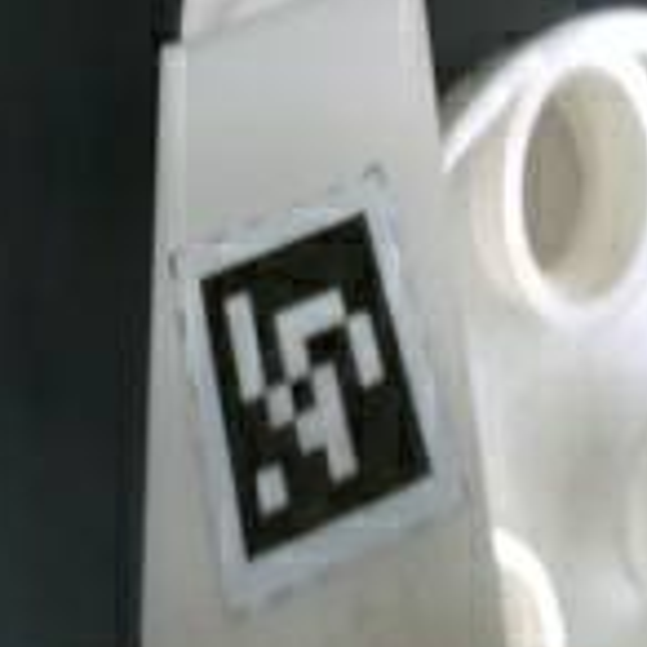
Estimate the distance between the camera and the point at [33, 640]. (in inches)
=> 6.4 in.
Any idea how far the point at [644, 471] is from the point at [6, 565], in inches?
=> 5.8 in.
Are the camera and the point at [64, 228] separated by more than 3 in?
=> Yep.
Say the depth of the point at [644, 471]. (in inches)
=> 6.4 in.
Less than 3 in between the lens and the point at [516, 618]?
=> Nope.
